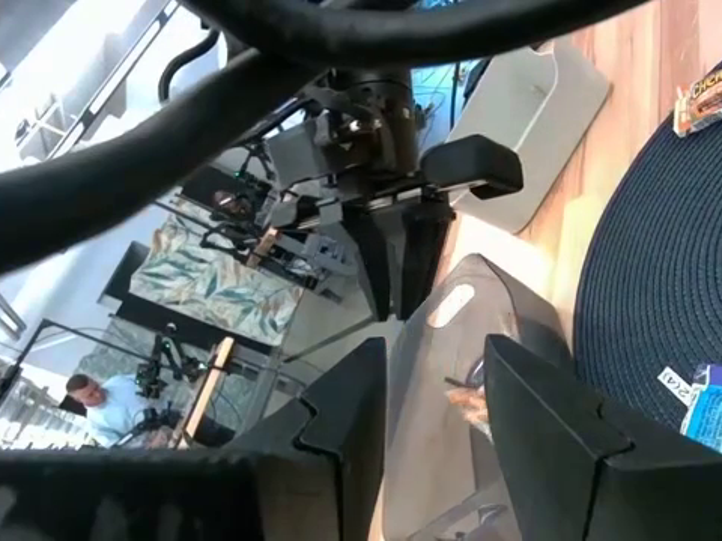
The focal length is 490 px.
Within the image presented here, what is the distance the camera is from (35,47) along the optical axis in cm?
334.1

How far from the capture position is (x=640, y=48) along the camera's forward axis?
44.7cm

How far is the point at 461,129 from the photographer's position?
58.4 cm

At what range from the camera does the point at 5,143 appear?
329.1 cm

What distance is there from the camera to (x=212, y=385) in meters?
2.818

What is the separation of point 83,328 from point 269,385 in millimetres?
1504

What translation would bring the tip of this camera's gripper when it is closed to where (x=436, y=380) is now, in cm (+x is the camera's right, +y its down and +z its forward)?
(5.3, 8.2, 33.8)

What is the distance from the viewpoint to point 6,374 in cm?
334.0

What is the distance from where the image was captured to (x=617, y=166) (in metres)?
0.402

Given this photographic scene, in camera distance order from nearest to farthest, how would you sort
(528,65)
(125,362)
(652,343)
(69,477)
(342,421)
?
(69,477) → (342,421) → (652,343) → (528,65) → (125,362)

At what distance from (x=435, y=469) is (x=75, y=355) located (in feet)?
12.183

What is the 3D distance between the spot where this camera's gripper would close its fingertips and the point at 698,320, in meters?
0.244

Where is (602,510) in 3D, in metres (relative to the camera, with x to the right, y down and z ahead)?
(0.029, 0.029, 0.056)

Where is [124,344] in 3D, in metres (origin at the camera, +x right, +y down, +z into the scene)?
(-1.667, 0.528, 3.540)

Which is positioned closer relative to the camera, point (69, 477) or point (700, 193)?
point (69, 477)

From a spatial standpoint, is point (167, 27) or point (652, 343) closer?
point (652, 343)

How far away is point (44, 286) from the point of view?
356.7cm

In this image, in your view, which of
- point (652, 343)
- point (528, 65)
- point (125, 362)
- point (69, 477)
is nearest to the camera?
point (69, 477)

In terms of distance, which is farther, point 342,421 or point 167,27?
point 167,27

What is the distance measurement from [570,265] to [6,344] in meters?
4.016

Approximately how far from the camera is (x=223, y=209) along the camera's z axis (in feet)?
11.619

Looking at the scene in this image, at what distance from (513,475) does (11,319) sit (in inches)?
164.89

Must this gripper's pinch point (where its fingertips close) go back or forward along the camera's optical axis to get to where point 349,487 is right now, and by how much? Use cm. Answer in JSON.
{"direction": "back", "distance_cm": 4.3}

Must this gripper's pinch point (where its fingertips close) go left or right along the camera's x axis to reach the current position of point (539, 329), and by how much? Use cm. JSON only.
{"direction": "right", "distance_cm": 11.4}

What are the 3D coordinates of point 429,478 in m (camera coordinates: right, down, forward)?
(0.054, 0.163, 0.376)

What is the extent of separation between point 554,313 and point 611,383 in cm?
9.2

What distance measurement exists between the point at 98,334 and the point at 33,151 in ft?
4.352
